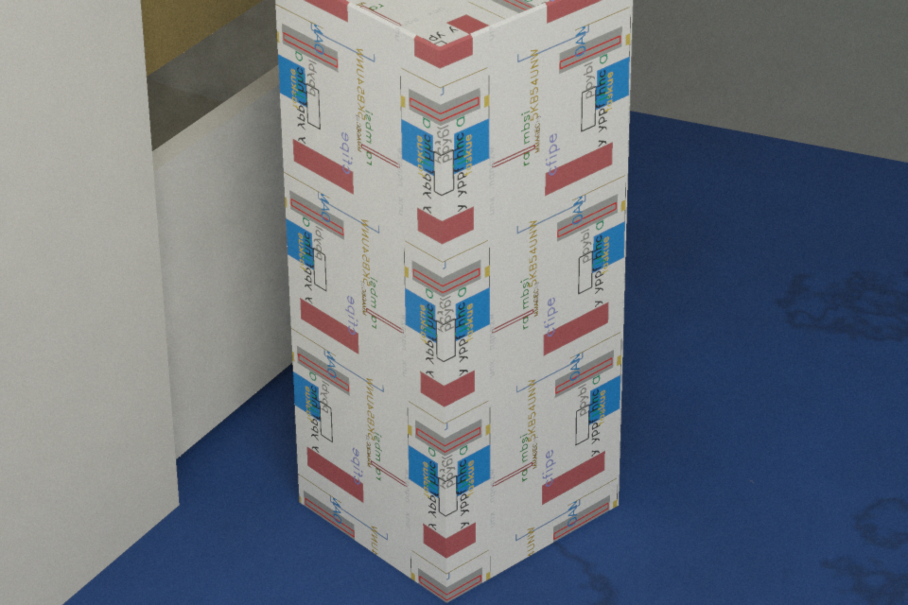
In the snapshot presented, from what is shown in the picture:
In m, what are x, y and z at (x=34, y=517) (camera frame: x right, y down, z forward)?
(-0.122, 0.062, 0.797)

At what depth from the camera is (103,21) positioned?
29.90 inches

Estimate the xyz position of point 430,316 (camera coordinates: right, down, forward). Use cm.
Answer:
(-0.7, 0.4, 77.1)

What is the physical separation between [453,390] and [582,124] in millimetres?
84

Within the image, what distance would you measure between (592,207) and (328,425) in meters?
0.109

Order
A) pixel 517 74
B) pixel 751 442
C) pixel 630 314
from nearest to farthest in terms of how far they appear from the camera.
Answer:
1. pixel 517 74
2. pixel 751 442
3. pixel 630 314

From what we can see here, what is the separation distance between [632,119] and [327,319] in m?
0.297

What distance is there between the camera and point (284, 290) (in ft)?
2.971

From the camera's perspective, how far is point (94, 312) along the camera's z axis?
2.607ft

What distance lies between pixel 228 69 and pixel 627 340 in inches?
8.57

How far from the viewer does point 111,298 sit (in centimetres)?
80.0

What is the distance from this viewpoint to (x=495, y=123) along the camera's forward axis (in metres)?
0.749

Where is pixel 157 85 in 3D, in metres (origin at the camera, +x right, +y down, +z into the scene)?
(-0.117, -0.086, 1.088)

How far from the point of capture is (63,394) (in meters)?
0.793

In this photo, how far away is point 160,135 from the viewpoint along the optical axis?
3.454 ft

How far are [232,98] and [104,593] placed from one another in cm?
15.9

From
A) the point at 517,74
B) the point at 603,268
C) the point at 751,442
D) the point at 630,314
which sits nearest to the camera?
the point at 517,74

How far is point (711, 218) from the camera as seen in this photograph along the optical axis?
3.323 feet

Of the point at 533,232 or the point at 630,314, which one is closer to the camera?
the point at 533,232

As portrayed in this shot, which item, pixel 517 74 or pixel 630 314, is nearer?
pixel 517 74

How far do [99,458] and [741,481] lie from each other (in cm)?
20.4

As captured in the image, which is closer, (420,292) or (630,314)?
(420,292)

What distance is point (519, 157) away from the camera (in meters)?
0.762
